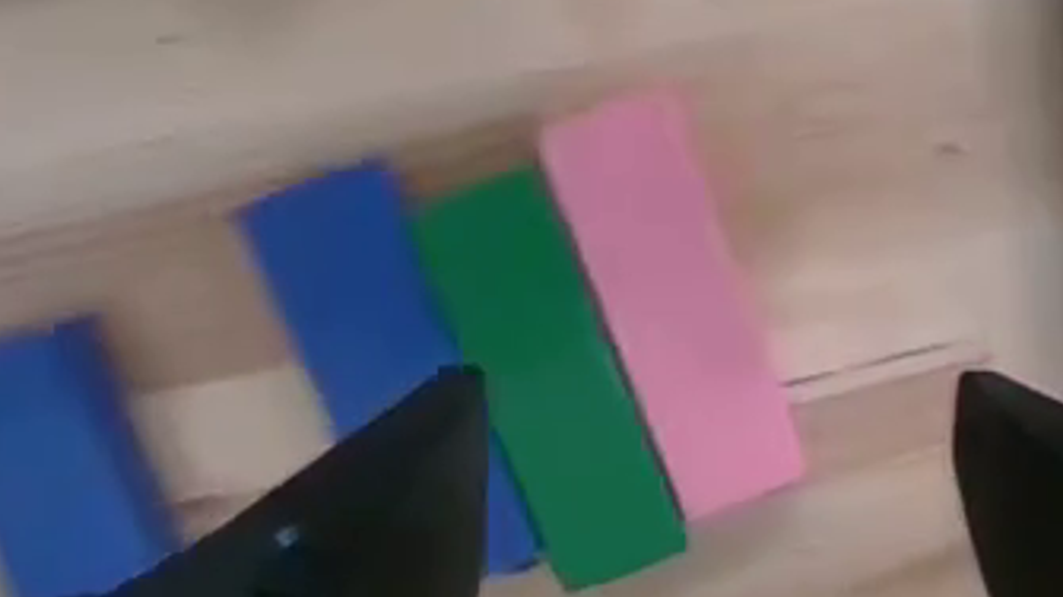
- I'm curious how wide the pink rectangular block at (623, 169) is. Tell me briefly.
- Best guess: 2.5 centimetres.
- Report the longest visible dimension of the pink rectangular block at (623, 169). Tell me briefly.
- Probably 7.6 centimetres.
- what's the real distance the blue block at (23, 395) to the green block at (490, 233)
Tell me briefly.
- It comes to 8.4 centimetres.
